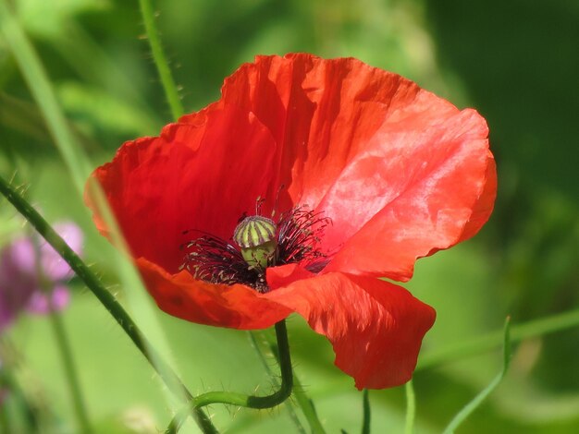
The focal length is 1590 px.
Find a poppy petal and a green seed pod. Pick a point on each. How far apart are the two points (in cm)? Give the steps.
Poppy petal: pixel (371, 159), depth ≈ 29.9 cm
Green seed pod: pixel (256, 240), depth ≈ 29.2 cm
Gap in the image plane ≈ 2.6 cm
Depth gap = 29.9 - 29.2 = 0.7 cm
Distance = √(gap in the image plane² + depth gap²) = √(2.6² + 0.7²) = 2.7 cm
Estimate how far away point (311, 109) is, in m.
0.302
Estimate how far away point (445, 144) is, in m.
0.280
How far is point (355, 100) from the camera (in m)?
0.298
